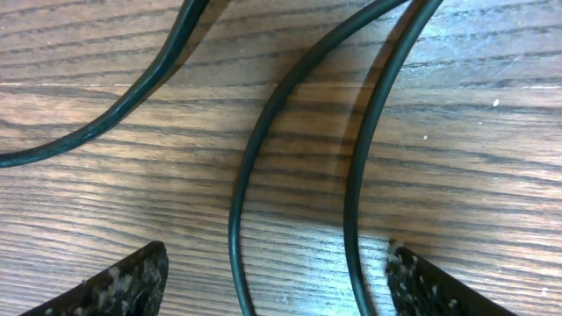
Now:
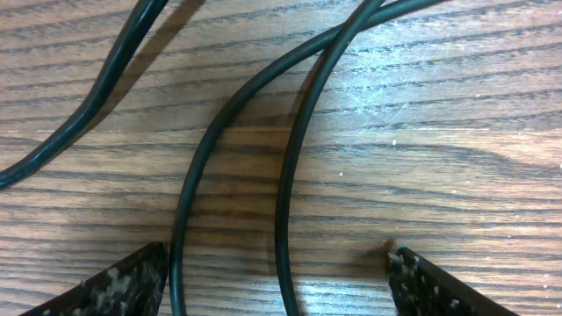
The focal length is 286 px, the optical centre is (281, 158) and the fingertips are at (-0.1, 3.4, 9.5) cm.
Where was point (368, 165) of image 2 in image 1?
[459, 128]
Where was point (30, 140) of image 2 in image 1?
[110, 93]
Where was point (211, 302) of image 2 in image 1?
[276, 256]
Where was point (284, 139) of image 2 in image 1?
[365, 96]
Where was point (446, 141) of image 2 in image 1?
out of view
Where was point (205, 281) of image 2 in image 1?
[271, 237]
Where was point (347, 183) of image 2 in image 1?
[431, 147]
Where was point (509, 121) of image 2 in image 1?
out of view
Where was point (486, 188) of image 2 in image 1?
out of view
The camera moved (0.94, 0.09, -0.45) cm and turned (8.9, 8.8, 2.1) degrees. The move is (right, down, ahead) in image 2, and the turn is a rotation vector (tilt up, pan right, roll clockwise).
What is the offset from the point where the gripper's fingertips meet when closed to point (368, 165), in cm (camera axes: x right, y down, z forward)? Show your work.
In image 1: (459, 128)
Lens distortion: small
Without the rotation = (459, 128) rotated by (-8.9, -8.8, -2.1) degrees = (402, 168)
Shift in x = 402 − 368 = 34 px
Pixels from centre = 402 − 281 = 121 px
Depth = (focal length × move right − pixels from centre × move ahead) ÷ shift = (286 × 0.94 − 121 × (-0.45)) ÷ 34 = (268.84 − (-54.45)) ÷ 34 = 323.29 ÷ 34 = 9.5 cm
Right of the camera = (x − centre x) × depth ÷ focal length = (368 − 281) × 9.5 ÷ 286 = 2.9 cm
Down from the camera = (y − centre y) × depth ÷ focal length = (165 − 158) × 9.5 ÷ 286 = 0.2 cm
From the fingertips = (right, down, depth) − fingertips = (2.9, 0.2, 9.5) − (-0.1, 3.4, 9.5) = (3.0, -3.2, 0.0) cm
Between the fingers? no
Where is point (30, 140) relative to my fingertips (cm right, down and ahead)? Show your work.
In image 1: (110, 93)
Lens distortion: small, but the point shifts too little to triangulate reliably
Depth ≈ 9.1 cm
Right of the camera = (x − centre x) × depth ÷ focal length = (30 − 281) × 9.1 ÷ 286 = -8.0 cm
Down from the camera = (y − centre y) × depth ÷ focal length = (140 − 158) × 9.1 ÷ 286 = -0.6 cm
From the fingertips = (right, down, depth) − fingertips = (-8.0, -0.6, 9.1) − (-0.1, 3.4, 9.5) = (-7.9, -4.0, -0.4) cm
Between the fingers? no
